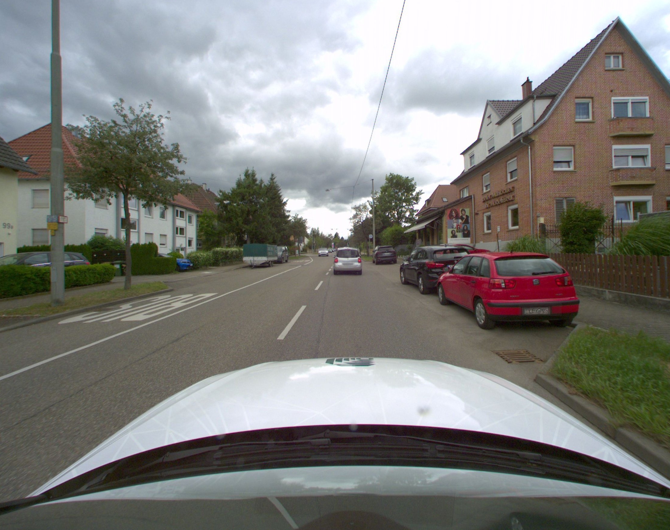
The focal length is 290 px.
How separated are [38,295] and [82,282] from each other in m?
2.46

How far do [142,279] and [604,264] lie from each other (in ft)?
62.4

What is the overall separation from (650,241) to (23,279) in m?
18.6

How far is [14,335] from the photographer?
5.92 m

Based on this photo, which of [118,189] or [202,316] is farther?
[118,189]

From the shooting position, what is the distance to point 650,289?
6148 mm

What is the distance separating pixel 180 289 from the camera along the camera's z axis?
12.4 metres

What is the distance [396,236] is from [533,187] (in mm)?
19409

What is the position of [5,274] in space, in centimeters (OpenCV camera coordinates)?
(-1076, 28, 1001)

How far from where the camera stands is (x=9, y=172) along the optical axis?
14.5 meters

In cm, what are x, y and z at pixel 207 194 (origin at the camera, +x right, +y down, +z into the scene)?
(-2107, -1158, 4850)

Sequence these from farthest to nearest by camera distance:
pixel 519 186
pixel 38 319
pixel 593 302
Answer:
pixel 519 186 → pixel 38 319 → pixel 593 302

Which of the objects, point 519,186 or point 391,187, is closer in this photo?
point 519,186

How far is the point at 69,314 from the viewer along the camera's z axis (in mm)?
7900

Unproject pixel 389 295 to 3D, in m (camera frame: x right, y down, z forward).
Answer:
(1.74, 0.95, 9.32)

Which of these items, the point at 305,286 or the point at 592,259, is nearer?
the point at 592,259

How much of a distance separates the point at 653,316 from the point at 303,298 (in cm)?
785

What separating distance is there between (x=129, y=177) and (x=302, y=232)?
37.9 meters

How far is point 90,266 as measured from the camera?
1319 cm

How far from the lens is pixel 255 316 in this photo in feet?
22.3

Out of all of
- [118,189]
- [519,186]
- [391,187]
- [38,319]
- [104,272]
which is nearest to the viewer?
[38,319]

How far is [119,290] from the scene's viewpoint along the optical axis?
428 inches

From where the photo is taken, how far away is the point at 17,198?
1490cm
